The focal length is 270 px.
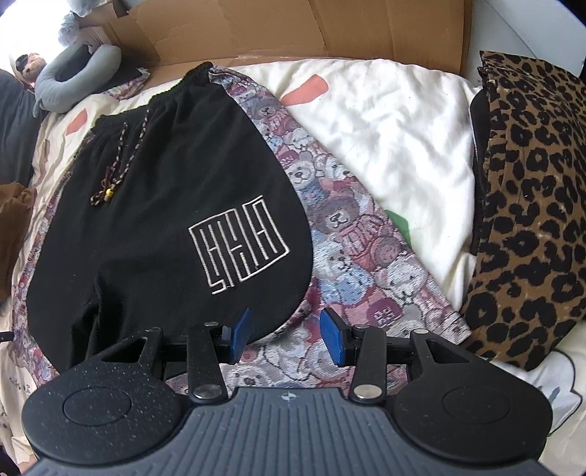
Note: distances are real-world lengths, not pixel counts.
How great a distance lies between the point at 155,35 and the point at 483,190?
2.628 feet

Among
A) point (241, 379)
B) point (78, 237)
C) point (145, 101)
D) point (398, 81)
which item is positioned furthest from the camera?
point (145, 101)

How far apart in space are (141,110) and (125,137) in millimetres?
60

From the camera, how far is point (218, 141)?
0.324m

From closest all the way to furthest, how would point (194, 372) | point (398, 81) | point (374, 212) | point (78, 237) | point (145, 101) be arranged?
1. point (194, 372)
2. point (374, 212)
3. point (398, 81)
4. point (78, 237)
5. point (145, 101)

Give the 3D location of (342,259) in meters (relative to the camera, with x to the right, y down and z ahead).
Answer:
(0.042, 0.008, 0.222)

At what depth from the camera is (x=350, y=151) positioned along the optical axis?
27.7cm

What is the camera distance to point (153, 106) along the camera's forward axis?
380 millimetres

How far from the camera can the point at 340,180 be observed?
0.249 m

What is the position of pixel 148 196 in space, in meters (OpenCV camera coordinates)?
(-0.181, -0.068, 0.306)

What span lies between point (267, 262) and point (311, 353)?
8.7 cm

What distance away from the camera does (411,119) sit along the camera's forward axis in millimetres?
270

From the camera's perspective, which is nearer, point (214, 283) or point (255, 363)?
point (255, 363)

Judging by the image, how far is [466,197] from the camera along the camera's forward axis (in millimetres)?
212

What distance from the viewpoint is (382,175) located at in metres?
0.255

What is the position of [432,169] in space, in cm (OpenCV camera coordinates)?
(14.3, -8.1, 24.0)

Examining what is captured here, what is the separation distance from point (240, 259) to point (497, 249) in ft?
0.736

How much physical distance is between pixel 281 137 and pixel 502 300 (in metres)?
0.277

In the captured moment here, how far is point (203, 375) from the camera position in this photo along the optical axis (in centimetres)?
6.2

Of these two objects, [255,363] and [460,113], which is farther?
[460,113]

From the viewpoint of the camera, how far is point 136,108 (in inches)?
15.98

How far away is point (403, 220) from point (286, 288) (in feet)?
0.393

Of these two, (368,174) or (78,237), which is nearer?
(368,174)
